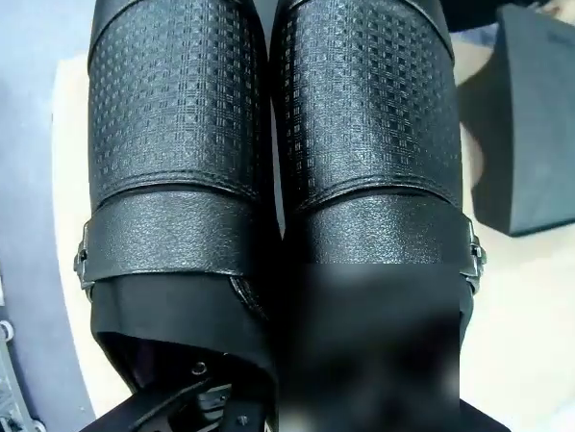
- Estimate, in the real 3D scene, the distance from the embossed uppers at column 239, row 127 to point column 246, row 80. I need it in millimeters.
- 18 mm
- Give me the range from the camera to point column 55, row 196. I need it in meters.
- 0.324 m
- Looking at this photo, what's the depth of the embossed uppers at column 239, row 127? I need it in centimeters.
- 10.5 cm
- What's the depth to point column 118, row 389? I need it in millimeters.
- 331 mm
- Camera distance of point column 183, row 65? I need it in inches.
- 3.9 in
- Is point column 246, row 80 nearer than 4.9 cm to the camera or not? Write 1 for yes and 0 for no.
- 0
